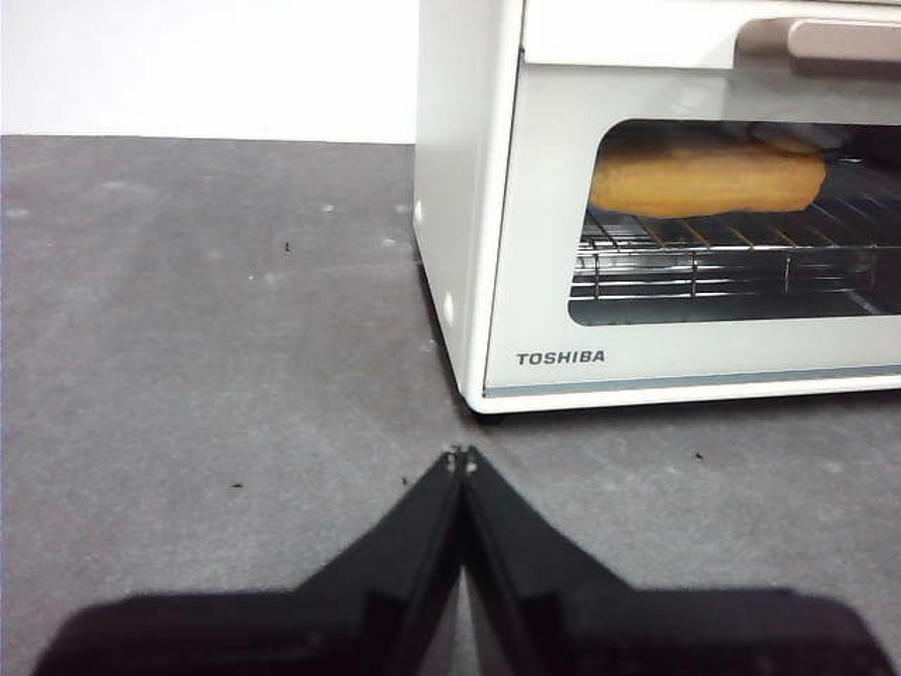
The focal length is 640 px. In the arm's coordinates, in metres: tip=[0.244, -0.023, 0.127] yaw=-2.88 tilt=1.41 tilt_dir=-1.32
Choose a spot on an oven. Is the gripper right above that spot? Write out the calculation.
Oven: at (565, 245)
Spot straight below the gripper: below the picture
Offset right in the picture ≈ 0.040 m
Offset up in the picture ≈ 0.143 m
Picture right, in the arm's axes = (cos(yaw), sin(yaw)) = (cos(-2.88), sin(-2.88)) = (-0.966, -0.259)
Picture up, in the arm's axes = (-sin(yaw), cos(yaw)) = (0.259, -0.966)
Move = offset right · picture right + offset up · picture up = 0.040 · (-0.966, -0.259) + 0.143 · (0.259, -0.966) = (-0.002, -0.148) m
Goal = tip + move = (0.244, -0.023) + (-0.002, -0.148) = (0.242, -0.171) m
Distance to move = √((-0.002)² + (-0.148)²) = 0.148 m
Lined up (within 0.02 m)? 0.148 ≥ 0.02, so no
